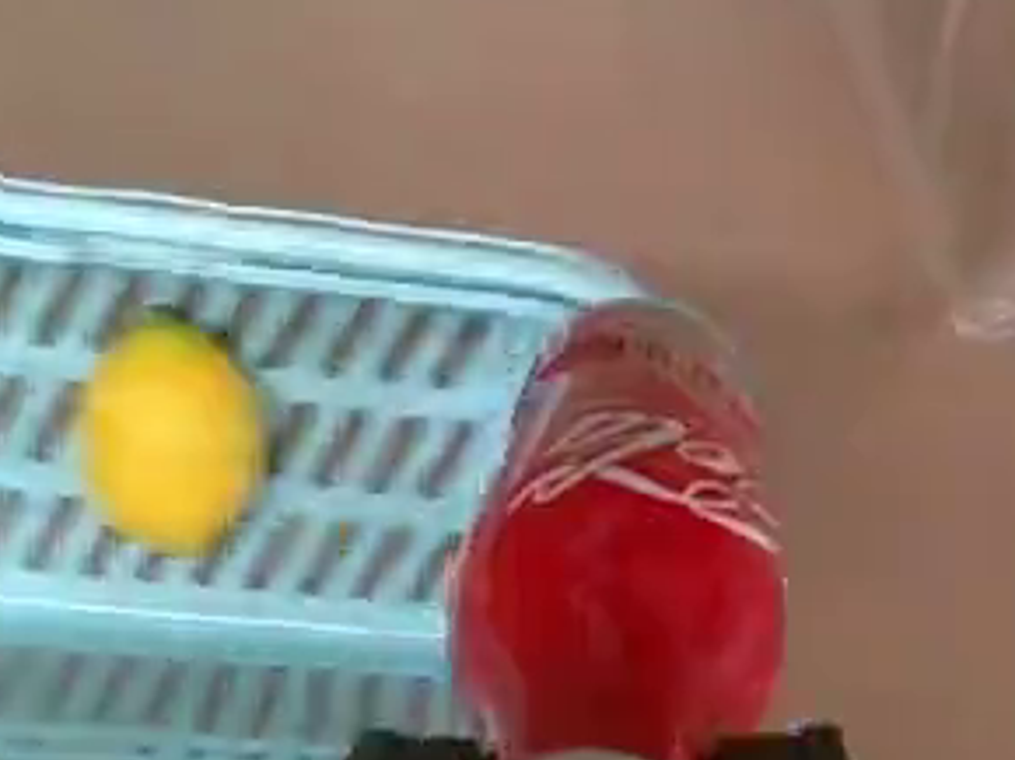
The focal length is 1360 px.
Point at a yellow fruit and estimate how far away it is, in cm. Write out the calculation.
Location: (173, 415)
Opposite edges: (173, 320), (173, 551)
Apparent size = 551 - 320 = 231 px
Real size ≈ 8.5 cm
Depth = focal length * real size / apparent size = 1360 * 8.5 / 231 = 50.0 cm
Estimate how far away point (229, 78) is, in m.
0.51
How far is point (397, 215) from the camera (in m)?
0.53
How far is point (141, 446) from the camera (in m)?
0.48
